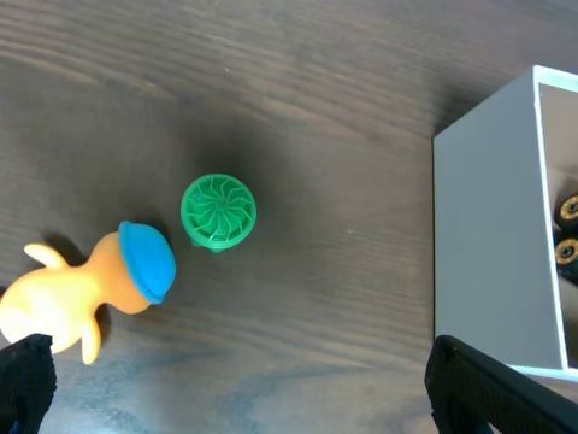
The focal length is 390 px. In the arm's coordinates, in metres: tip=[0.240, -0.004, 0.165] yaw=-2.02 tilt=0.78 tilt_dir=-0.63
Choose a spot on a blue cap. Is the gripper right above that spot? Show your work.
Blue cap: pixel (148, 262)
Spot straight below the gripper: (184, 347)
Offset right in the image ≈ -0.027 m
Offset up in the image ≈ 0.048 m
Image right, in the arm's axes = (cos(yaw), sin(yaw)) = (cos(-2.02), sin(-2.02)) = (-0.434, -0.901)
Image up, in the arm's axes = (-sin(yaw), cos(yaw)) = (0.901, -0.434)
Move = offset right × image right + offset up × image up = -0.027 × (-0.434, -0.901) + 0.048 × (0.901, -0.434) = (0.055, 0.003) m
Goal = tip + move = (0.240, -0.004) + (0.055, 0.003) = (0.295, -0.001) m
Distance to move = √(0.055² + 0.003²) = 0.055 m
Lined up (within 0.02 m)? 0.055 ≥ 0.02, so no
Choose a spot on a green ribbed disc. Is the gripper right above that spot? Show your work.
Green ribbed disc: pixel (218, 210)
Spot straight below the gripper: (184, 347)
Offset right in the image ≈ 0.016 m
Offset up in the image ≈ 0.088 m
Image right, in the arm's axes = (cos(yaw), sin(yaw)) = (cos(-2.02), sin(-2.02)) = (-0.434, -0.901)
Image up, in the arm's axes = (-sin(yaw), cos(yaw)) = (0.901, -0.434)
Move = offset right × image right + offset up × image up = 0.016 × (-0.434, -0.901) + 0.088 × (0.901, -0.434) = (0.072, -0.053) m
Goal = tip + move = (0.240, -0.004) + (0.072, -0.053) = (0.312, -0.057) m
Distance to move = √(0.072² + (-0.053)²) = 0.089 m
Lined up (within 0.02 m)? 0.089 ≥ 0.02, so no
